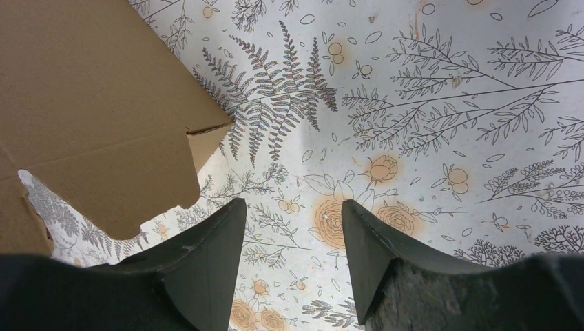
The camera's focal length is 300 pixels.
> Where does the box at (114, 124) sit, left or right, with respect to the gripper?
left
> After going 0.025 meters forward, am I still short of the box?
yes
